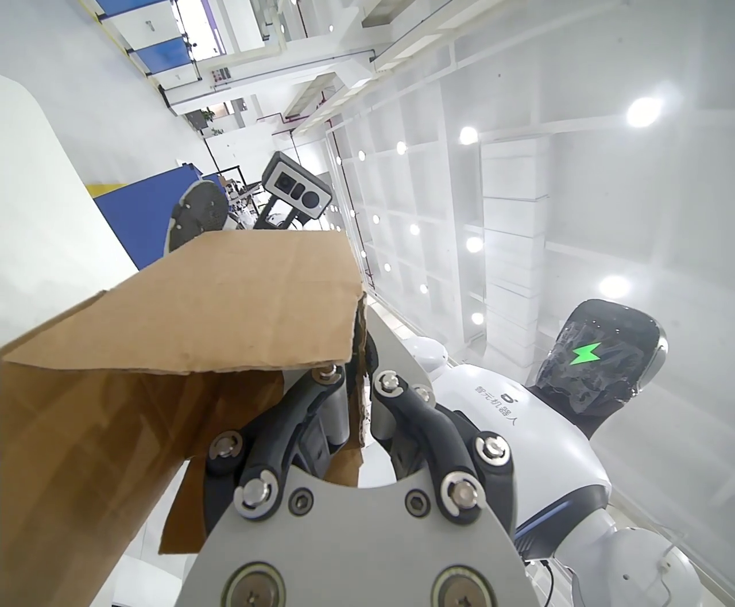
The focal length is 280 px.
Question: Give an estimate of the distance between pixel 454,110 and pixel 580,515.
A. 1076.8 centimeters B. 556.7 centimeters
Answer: B.

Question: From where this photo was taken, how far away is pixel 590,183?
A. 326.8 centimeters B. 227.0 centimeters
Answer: A.

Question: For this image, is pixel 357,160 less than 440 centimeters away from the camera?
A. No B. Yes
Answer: A.

